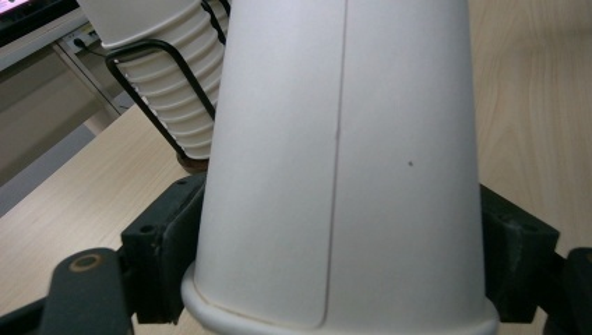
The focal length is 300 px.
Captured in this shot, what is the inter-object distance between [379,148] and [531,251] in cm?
4.1

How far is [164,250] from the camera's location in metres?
0.068

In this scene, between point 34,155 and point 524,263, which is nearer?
point 524,263

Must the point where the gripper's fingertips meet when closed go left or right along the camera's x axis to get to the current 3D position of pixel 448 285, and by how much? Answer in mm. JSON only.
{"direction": "right", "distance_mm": 20}

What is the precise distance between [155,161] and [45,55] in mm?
1428

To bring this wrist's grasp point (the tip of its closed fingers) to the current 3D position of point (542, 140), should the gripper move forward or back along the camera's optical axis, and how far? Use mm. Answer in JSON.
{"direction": "forward", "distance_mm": 87}

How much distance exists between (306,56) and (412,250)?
0.143 feet

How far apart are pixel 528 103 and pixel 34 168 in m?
1.937

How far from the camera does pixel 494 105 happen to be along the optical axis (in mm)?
236

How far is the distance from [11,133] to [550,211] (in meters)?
1.755

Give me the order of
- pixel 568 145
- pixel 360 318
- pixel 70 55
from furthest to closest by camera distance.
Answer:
pixel 70 55, pixel 568 145, pixel 360 318

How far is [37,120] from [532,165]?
174.5 centimetres

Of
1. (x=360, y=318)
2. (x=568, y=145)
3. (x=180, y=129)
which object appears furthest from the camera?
(x=180, y=129)

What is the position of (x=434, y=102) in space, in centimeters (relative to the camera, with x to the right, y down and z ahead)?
(2.9, -1.4, 6.2)

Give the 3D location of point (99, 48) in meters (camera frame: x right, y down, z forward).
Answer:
(-0.968, -0.591, 1.480)

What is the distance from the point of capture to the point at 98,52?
147.6 cm

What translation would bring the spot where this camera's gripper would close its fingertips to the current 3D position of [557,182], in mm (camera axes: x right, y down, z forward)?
(145, 1, 64)

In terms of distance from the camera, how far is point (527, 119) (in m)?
0.217

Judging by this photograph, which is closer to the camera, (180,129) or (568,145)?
(568,145)

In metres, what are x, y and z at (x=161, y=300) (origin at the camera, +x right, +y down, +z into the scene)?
(-0.031, 0.031, 0.070)

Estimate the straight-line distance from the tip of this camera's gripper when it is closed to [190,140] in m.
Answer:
0.200

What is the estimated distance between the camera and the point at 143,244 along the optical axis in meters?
0.066

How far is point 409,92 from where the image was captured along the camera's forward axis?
6.1cm

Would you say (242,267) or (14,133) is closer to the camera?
(242,267)

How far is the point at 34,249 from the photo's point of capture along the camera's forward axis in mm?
314

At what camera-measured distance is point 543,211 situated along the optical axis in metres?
0.168

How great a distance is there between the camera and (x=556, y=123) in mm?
206
